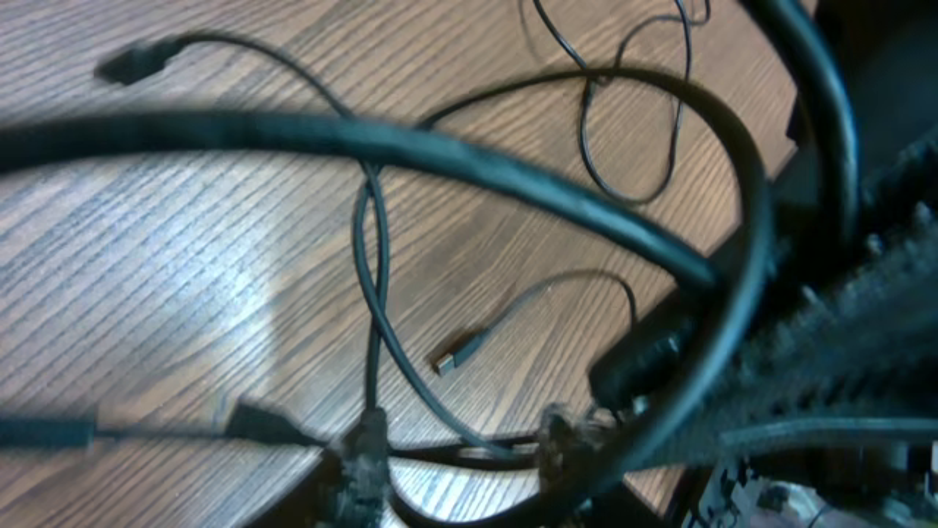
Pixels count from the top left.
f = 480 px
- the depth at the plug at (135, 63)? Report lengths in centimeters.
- 25.6 cm
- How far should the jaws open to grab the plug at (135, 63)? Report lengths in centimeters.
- 1.9 cm
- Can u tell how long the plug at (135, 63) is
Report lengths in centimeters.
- 4.5 cm
